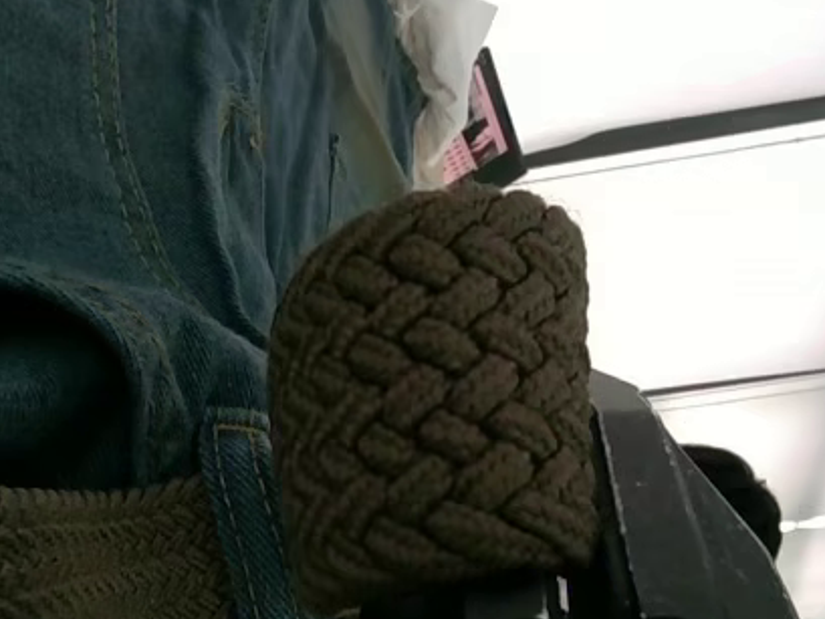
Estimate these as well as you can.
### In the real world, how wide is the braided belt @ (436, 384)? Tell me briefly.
2.9cm, roughly.

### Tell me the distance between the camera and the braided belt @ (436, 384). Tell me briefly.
Roughly 6.6cm.

